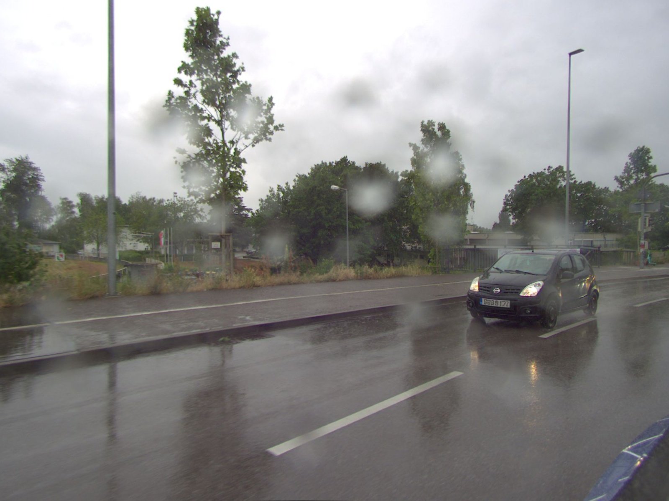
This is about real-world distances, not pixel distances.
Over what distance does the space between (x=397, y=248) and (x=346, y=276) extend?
3745 centimetres

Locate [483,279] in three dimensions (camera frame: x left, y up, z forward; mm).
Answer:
(-3073, -572, 8873)

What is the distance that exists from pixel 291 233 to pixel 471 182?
29878 mm

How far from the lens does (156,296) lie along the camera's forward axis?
31.9ft

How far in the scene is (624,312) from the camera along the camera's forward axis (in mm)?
10137

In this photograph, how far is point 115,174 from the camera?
9638 mm

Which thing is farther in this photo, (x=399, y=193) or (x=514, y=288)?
(x=399, y=193)

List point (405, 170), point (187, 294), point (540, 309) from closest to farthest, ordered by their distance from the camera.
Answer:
point (540, 309)
point (187, 294)
point (405, 170)

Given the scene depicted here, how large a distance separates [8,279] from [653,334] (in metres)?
12.7

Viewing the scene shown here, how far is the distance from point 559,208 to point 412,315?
2810 inches

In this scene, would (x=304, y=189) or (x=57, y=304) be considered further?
(x=304, y=189)

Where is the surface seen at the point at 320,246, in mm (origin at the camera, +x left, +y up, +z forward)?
(1712, 530, 49928)

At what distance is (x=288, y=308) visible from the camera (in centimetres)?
895

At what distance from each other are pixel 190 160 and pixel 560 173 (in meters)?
67.7

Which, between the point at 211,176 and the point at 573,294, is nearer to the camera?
the point at 573,294

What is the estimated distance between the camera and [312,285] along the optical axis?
41.7ft

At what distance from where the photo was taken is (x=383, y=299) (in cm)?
1068

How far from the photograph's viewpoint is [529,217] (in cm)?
7056

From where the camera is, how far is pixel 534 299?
26.1 feet

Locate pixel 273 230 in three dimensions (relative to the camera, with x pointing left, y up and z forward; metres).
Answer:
(7.08, 2.19, 47.45)

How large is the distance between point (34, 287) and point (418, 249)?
52.3 meters

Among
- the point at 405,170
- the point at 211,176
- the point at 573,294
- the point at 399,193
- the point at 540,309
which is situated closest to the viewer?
the point at 540,309

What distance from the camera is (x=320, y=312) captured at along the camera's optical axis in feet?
28.9
